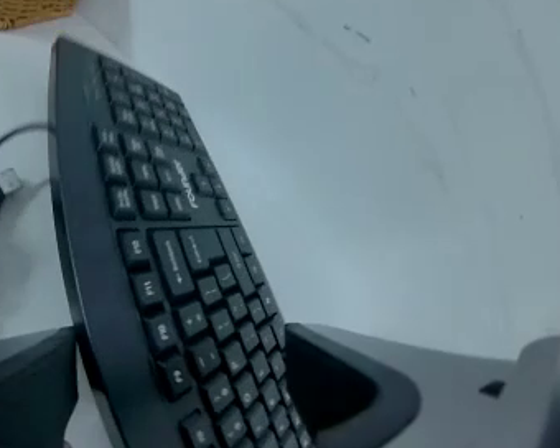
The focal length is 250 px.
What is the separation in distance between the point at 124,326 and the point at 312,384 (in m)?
0.072

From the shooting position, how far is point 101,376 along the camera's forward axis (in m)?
0.068

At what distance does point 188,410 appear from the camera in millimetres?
90

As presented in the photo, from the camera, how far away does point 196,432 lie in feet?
0.283

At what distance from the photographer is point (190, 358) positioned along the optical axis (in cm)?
10.2

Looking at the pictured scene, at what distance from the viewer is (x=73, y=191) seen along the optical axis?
0.092 metres

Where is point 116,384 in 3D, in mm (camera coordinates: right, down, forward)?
(-56, 63, 72)

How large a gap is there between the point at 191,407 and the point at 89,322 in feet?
0.191

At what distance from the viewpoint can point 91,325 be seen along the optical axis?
72mm

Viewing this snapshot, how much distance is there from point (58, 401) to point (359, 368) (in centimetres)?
8.1

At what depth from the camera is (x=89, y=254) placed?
3.21 inches

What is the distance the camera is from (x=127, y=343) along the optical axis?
0.082 metres

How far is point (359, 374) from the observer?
0.185 feet

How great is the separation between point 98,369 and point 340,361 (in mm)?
82

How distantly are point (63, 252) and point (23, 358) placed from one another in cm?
6.4

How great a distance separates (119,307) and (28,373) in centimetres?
5.2

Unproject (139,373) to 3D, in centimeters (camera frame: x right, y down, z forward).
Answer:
(-5.1, 6.2, 8.2)

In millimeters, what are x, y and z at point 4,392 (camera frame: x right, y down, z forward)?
(-49, 37, 24)
